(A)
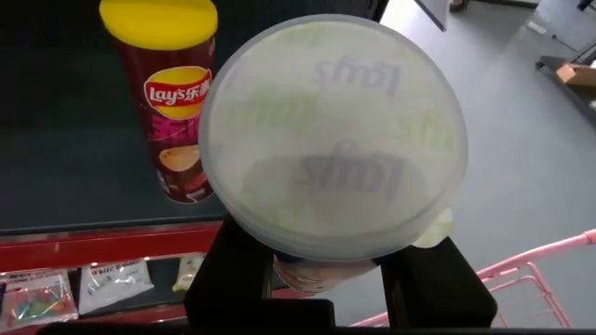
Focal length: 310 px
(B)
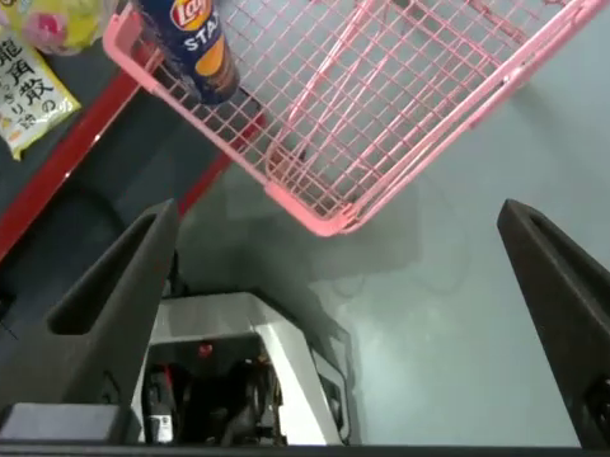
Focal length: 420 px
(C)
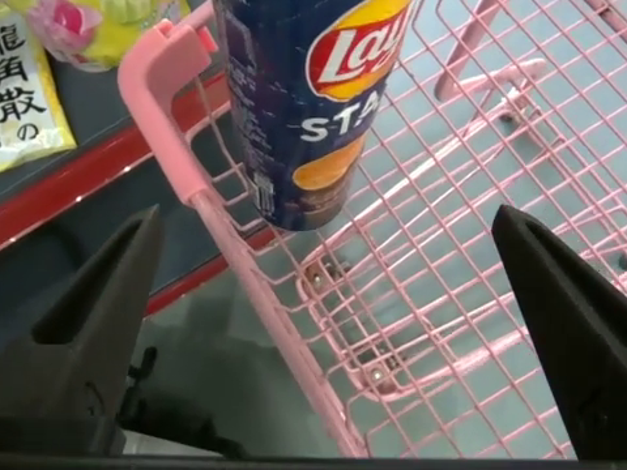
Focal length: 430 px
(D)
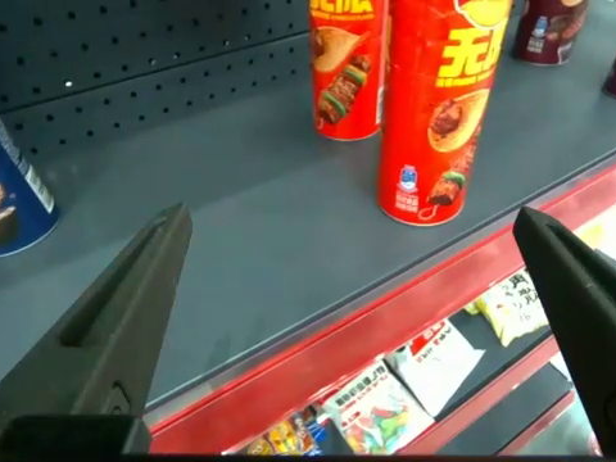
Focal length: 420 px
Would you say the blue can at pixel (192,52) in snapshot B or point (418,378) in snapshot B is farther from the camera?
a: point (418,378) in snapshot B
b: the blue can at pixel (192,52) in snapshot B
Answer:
a
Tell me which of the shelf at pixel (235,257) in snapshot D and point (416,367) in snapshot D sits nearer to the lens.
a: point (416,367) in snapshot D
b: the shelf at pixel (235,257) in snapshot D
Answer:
b
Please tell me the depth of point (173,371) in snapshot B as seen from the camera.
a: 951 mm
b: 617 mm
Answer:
a
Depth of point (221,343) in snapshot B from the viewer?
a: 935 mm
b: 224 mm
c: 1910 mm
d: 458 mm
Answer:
a
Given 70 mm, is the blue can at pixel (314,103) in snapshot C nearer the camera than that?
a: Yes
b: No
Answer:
b
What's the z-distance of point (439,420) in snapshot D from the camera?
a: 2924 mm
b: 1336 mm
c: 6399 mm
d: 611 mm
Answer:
d
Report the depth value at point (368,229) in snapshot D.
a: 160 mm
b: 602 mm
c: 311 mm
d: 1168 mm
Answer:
c
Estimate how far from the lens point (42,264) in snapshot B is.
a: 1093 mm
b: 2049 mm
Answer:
a
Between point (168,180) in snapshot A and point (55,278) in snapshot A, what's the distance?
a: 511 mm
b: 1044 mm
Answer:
a
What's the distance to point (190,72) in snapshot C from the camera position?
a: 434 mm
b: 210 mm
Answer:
b
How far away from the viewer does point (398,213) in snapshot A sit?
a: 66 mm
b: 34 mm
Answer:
a
